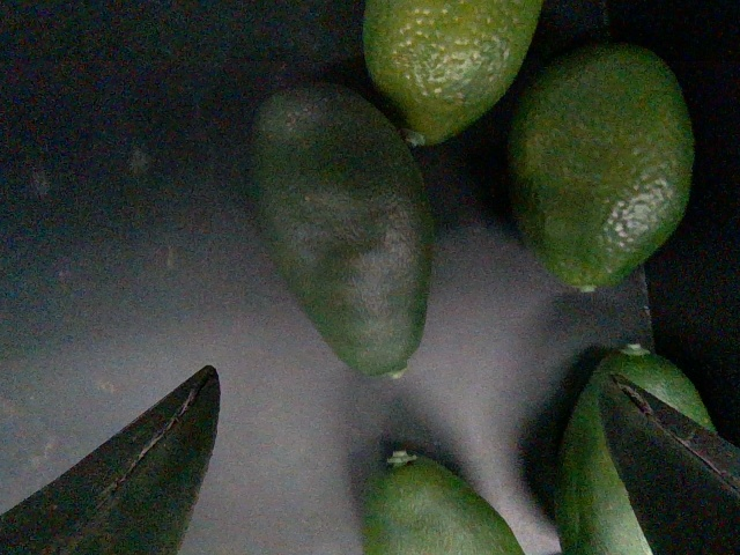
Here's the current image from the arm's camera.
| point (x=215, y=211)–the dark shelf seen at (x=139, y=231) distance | 0.031 meters |
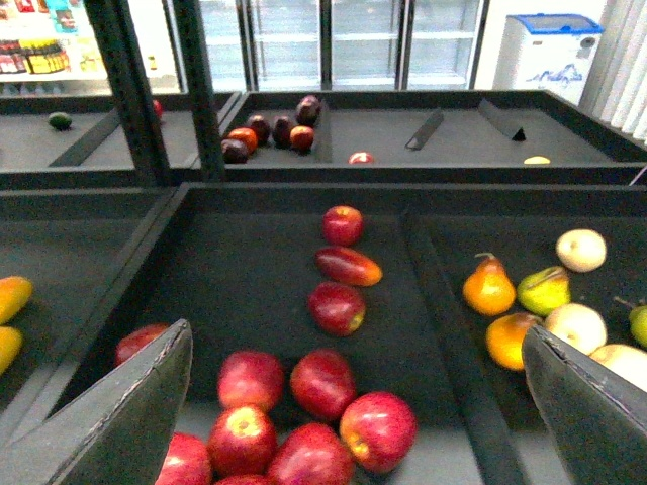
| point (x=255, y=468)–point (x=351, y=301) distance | 0.278 meters |
